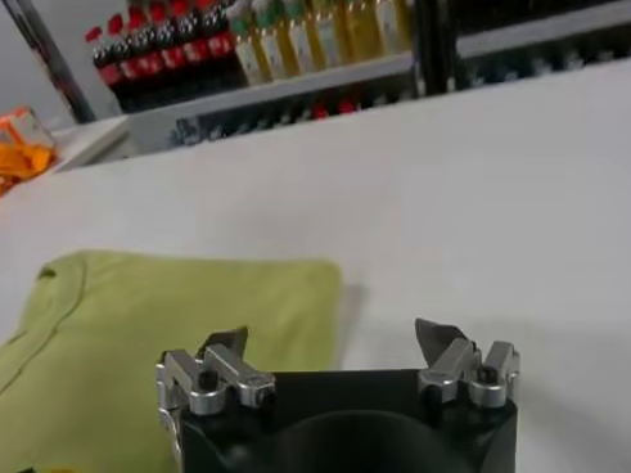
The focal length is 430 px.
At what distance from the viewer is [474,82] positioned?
1.143 m

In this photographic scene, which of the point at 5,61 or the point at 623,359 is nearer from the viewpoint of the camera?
the point at 623,359

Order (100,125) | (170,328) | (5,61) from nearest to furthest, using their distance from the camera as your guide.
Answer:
1. (170,328)
2. (100,125)
3. (5,61)

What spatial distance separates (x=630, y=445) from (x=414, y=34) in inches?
34.53

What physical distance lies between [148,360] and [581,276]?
30.9 cm

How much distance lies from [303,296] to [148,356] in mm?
125

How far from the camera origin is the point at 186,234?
46.4 centimetres

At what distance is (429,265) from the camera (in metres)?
0.323

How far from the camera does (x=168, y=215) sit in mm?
513

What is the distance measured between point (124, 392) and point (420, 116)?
43.6cm

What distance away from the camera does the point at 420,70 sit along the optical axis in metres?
0.924

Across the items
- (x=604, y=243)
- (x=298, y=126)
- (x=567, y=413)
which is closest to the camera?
(x=567, y=413)

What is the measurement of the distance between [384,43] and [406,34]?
5.3cm

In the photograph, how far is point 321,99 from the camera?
4.156 ft

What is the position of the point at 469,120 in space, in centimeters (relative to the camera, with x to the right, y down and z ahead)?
(17.7, -13.3, 48.6)

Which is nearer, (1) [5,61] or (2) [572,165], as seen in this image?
(2) [572,165]

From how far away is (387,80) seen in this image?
1.235 m

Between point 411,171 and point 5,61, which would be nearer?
point 411,171

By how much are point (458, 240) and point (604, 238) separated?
100mm

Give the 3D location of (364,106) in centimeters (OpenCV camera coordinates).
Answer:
(14.0, -37.2, 121.9)

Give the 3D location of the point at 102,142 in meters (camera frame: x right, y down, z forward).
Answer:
(-0.458, -0.203, 0.923)

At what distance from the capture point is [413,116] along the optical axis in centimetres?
53.4

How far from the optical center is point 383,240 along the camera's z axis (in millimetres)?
361
